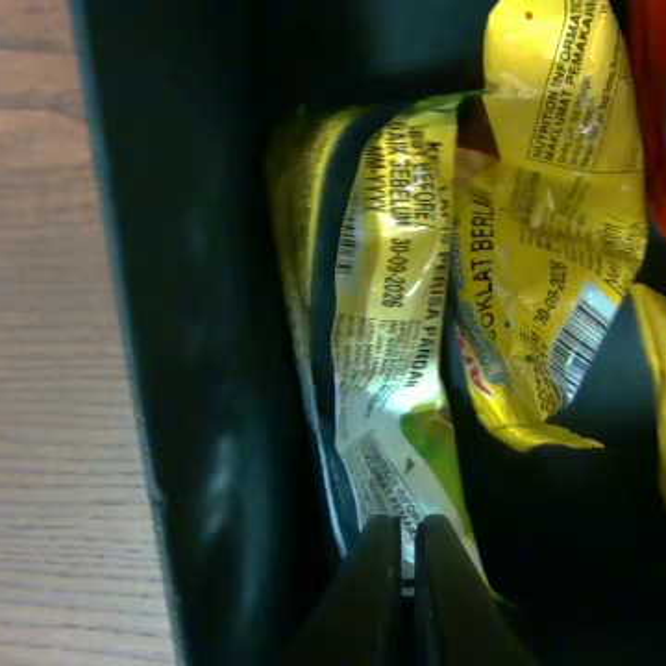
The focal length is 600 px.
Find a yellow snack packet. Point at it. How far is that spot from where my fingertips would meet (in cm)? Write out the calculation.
Where the fingertips would meet: pixel (398, 546), depth ≈ 9.5 cm
Yellow snack packet: pixel (550, 250), depth ≈ 11.9 cm
Ahead = object depth − fingertip depth = 11.9 − 9.5 = 2.4 cm
Right of the fingertips ≈ 3.0 cm
Down from the fingertips ≈ -5.0 cm
Distance = √(ahead² + right² + down²) = √(2.4² + 3.0² + (-5.0)²) = 6.3 cm
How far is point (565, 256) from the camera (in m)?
0.119
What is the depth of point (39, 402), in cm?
17.2
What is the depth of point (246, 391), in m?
0.116
